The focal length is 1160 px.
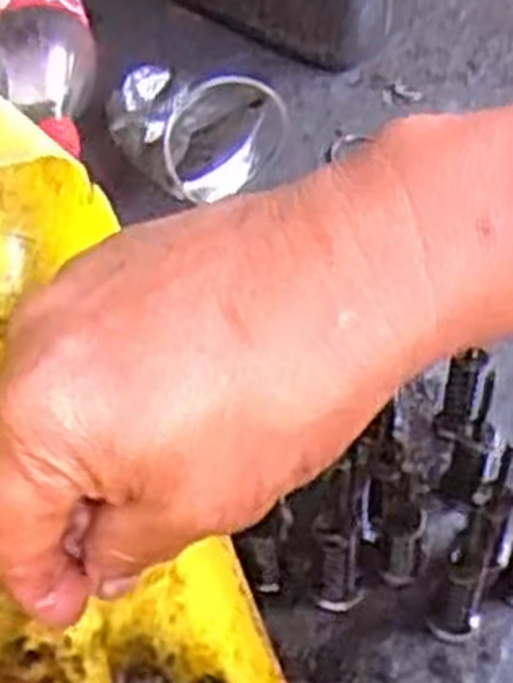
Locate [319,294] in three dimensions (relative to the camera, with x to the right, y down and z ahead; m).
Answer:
(0.014, -0.010, 0.253)

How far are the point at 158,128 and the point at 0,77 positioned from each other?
0.121m

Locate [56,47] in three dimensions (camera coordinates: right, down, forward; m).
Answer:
(-0.140, -0.204, 0.804)

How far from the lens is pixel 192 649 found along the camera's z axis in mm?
342

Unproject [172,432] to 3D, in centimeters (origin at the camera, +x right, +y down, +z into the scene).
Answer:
(-1.8, 1.9, 25.6)

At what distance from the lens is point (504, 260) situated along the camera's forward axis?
0.252m

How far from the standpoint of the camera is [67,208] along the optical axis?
15.62 inches

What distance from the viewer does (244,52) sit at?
906 mm

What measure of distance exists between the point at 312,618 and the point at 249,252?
1.329ft

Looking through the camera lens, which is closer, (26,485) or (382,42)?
(26,485)

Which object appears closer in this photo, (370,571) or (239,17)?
(370,571)

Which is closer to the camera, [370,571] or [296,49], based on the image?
[370,571]

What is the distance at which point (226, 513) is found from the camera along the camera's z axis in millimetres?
272

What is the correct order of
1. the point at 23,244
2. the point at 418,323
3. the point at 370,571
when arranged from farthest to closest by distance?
the point at 370,571, the point at 23,244, the point at 418,323

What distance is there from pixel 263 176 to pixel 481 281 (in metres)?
0.577

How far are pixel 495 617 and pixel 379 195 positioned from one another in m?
0.424

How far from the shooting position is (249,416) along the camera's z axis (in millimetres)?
255

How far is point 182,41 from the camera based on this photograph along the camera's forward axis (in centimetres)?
92.9

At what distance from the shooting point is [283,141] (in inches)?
33.16

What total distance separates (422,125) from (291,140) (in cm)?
59.3

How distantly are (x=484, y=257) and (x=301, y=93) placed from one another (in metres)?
0.637

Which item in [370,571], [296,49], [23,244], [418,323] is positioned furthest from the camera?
[296,49]

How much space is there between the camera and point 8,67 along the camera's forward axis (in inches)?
30.94
